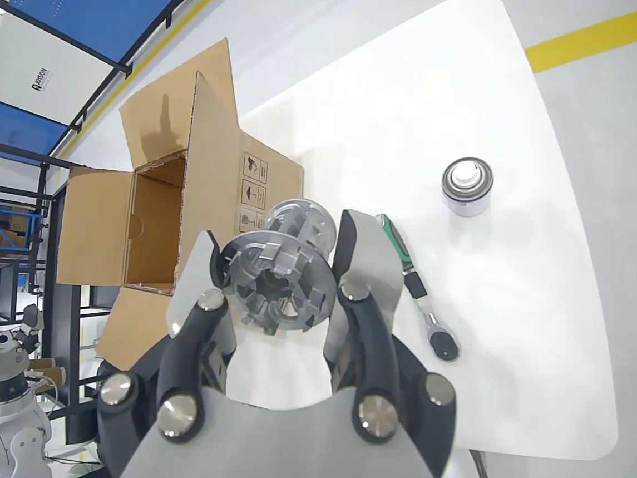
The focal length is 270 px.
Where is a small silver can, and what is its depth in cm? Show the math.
Pixel: (467, 180)
Edge pixels: (442, 186), (491, 186)
Size in the image = 491 - 442 = 49 px
Physical size ≈ 4.4 cm
Depth = focal length × physical size / size in the image = 270 × 4.4 / 49 = 24.2 cm
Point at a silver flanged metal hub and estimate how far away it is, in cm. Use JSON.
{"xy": [282, 282], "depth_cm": 11.1}
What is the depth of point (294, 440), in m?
0.05
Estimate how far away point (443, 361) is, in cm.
32.0
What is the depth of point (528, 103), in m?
0.30
